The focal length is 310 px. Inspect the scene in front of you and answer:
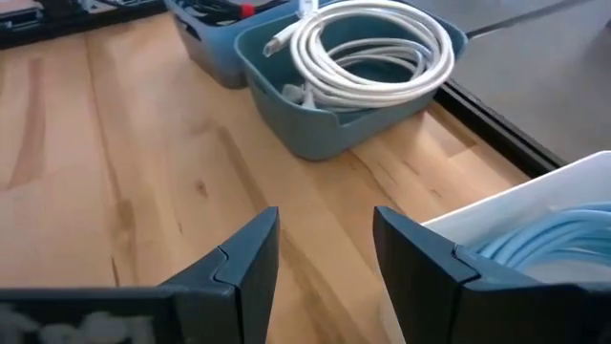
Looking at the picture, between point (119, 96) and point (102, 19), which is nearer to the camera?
point (119, 96)

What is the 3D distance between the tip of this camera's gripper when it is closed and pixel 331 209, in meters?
0.162

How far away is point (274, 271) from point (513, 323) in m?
0.062

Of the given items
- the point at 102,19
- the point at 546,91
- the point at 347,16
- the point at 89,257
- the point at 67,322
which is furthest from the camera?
the point at 546,91

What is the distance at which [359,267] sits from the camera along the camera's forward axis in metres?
0.238

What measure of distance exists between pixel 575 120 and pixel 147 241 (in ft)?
6.838

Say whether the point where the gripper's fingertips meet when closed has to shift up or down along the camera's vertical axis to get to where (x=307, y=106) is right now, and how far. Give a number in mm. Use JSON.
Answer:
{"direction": "up", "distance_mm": 78}

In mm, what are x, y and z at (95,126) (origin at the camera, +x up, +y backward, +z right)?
(50, -338, -227)

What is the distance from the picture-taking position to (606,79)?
5.970ft

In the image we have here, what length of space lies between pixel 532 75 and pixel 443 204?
2119mm

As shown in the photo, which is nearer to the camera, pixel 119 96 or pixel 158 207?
pixel 158 207

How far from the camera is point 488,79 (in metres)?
1.832

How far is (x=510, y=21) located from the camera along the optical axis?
2265 millimetres

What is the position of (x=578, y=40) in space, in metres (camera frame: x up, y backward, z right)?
(0.894, -2.091, 1.875)

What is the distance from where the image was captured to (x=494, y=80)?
71.89 inches

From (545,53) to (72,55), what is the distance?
8.392ft

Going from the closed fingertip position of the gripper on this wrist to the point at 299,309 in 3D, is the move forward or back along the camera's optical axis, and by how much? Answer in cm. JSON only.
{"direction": "forward", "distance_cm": 11.0}

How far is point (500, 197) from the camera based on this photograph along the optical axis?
0.185 meters

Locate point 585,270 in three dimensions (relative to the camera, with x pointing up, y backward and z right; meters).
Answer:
(-0.071, -0.221, 0.204)

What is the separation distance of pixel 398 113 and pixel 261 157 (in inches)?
5.59

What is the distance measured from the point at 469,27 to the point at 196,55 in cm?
245.3

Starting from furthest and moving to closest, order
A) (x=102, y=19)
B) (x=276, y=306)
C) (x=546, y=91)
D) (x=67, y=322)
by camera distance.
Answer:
(x=546, y=91) → (x=102, y=19) → (x=276, y=306) → (x=67, y=322)

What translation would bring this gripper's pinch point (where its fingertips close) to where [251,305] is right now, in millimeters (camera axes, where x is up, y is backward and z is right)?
(-10, 42, -22)

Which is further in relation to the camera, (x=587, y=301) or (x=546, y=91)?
(x=546, y=91)

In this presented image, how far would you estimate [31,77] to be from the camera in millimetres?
395

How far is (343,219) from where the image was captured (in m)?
0.264

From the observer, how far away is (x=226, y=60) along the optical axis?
32.8cm
